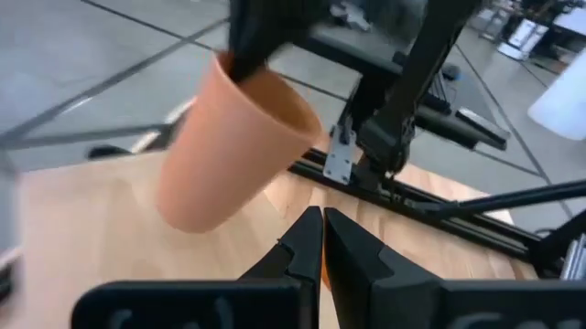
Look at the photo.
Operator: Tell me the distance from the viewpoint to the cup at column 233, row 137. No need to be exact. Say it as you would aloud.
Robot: Seventeen centimetres
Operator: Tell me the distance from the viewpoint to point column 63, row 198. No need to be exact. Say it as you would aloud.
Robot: Twenty-five centimetres
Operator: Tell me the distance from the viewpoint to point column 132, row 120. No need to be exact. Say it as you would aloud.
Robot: One hundred seventy-three centimetres
